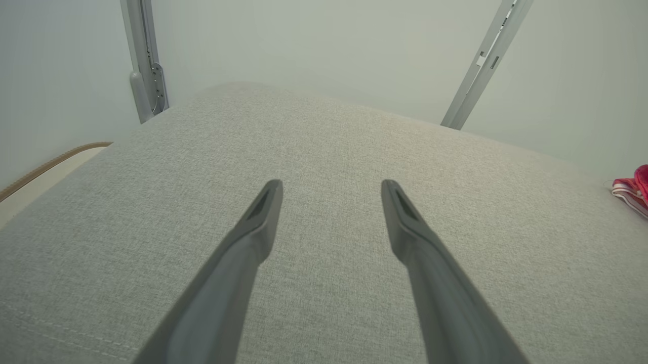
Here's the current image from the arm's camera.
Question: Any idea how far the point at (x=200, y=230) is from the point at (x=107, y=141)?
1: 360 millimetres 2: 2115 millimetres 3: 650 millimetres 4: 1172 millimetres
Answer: 3

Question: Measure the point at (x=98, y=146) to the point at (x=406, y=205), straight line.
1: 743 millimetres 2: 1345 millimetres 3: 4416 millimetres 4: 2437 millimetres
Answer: 1

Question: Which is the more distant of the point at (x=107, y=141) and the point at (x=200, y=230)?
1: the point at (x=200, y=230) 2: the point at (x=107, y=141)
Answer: 2

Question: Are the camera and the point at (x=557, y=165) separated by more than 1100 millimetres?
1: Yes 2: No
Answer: 2

